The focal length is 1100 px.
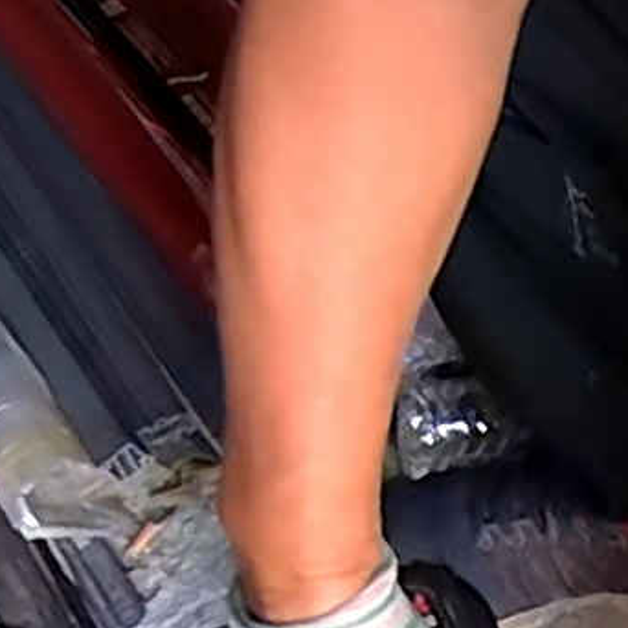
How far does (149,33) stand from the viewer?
1.025 m

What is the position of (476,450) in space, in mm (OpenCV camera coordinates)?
(105, 88, 699)

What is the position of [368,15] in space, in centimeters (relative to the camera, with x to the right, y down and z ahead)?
(1.6, -8.6, 32.4)

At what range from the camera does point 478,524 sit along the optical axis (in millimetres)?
608

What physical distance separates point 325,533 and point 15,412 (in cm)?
35.7

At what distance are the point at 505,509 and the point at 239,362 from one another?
27.8 centimetres

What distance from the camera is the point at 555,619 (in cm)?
63.6

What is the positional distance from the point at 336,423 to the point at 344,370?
0.73 inches

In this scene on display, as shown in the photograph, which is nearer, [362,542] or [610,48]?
[362,542]

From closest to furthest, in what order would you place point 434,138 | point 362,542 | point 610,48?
point 434,138
point 362,542
point 610,48

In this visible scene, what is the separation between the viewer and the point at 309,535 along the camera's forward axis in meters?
0.373

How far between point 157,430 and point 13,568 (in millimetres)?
120

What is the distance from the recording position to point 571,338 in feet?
1.689

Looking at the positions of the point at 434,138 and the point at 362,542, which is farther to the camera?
the point at 362,542

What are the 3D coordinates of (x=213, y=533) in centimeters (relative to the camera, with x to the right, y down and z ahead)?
(-6.1, 13.7, 69.2)

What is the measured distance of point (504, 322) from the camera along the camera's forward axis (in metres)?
0.506

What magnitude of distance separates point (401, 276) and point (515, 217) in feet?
0.468

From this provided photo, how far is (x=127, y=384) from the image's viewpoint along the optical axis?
71.4 cm

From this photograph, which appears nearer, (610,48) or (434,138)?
(434,138)

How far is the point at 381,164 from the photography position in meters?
0.344

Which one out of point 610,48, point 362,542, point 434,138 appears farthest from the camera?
point 610,48

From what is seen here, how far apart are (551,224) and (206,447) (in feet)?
1.053

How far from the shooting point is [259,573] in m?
0.390
